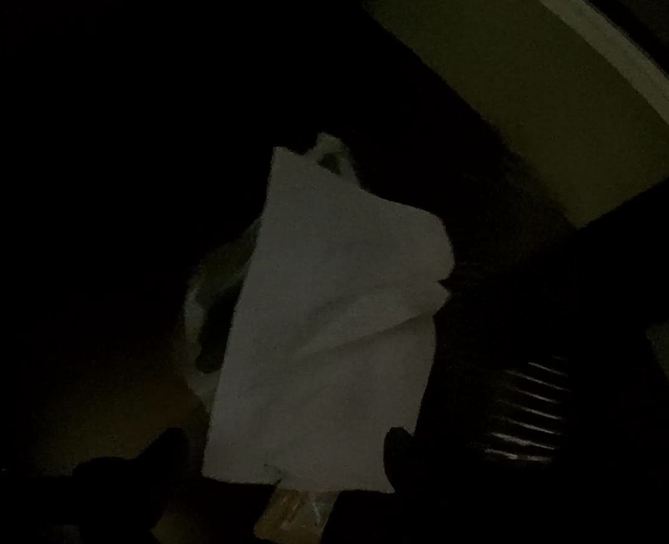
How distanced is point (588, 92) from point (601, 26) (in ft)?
0.135

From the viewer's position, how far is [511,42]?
0.646 feet

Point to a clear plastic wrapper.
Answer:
(209, 311)

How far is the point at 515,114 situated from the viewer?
0.720 ft

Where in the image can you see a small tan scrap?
(292, 522)

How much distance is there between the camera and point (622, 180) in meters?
0.181

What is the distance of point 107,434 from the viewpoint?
0.470 feet

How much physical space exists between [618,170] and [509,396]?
0.115m

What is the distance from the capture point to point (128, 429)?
14.5 cm

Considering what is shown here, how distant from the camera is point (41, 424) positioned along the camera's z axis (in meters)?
0.140

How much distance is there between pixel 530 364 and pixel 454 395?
1.68 inches

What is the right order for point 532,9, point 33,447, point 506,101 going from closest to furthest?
point 33,447
point 532,9
point 506,101

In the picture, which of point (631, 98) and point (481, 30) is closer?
point (631, 98)

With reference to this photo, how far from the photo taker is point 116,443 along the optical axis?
0.467 ft

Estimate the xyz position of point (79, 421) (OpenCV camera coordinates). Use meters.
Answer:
(-0.092, 0.053, 0.143)

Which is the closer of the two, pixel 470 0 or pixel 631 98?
pixel 631 98

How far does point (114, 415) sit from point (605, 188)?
0.232 m

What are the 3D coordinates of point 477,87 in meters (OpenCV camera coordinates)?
(0.079, -0.102, 0.231)

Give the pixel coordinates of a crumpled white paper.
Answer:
(329, 348)

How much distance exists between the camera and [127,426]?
0.146m
